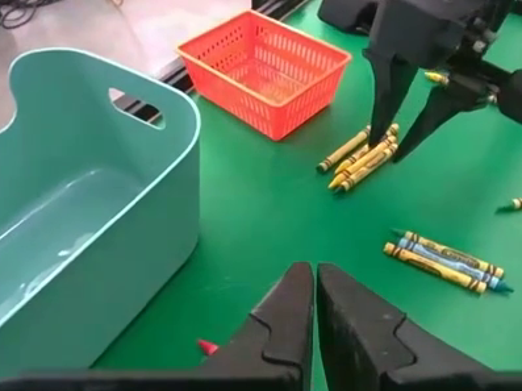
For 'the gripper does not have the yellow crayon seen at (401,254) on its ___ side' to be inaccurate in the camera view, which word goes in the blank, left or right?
right
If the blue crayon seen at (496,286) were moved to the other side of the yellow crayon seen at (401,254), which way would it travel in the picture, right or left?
left
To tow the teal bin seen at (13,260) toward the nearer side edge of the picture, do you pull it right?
no
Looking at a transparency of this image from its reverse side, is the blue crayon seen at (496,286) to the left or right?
left
